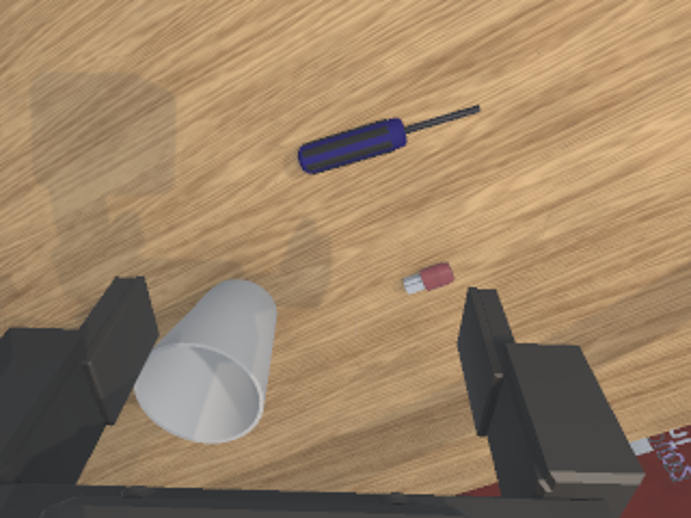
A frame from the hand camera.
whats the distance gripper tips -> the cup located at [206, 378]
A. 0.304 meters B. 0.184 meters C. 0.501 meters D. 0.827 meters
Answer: A
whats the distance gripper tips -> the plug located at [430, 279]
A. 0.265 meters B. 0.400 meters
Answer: A
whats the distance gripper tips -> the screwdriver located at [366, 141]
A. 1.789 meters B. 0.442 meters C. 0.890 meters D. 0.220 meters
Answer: D
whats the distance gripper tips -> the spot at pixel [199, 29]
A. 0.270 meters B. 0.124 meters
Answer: A
